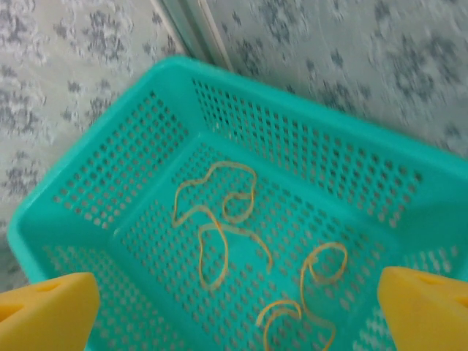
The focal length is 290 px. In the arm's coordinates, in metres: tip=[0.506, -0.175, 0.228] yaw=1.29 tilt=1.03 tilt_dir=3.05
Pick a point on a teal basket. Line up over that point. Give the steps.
Teal basket: at (341, 179)
Where the gripper would land: (307, 326)
Gap right in the picture ≈ 0.053 m
Gap up in the picture ≈ 0.118 m
Picture right, in the arm's axes = (cos(yaw), sin(yaw)) = (cos(1.29), sin(1.29)) = (0.277, 0.961)
Picture up, in the arm's axes = (-sin(yaw), cos(yaw)) = (-0.961, 0.277)
Move = gap right * picture right + gap up * picture up = 0.053 * (0.277, 0.961) + 0.118 * (-0.961, 0.277) = (-0.099, 0.084) m
Goal = tip + move = (0.506, -0.175) + (-0.099, 0.084) = (0.407, -0.091) m
Length of the move = sqrt((-0.099)^2 + 0.084^2) = 0.130 m
Already lined up (within 0.02 m)? 0.130 >= 0.02, so no
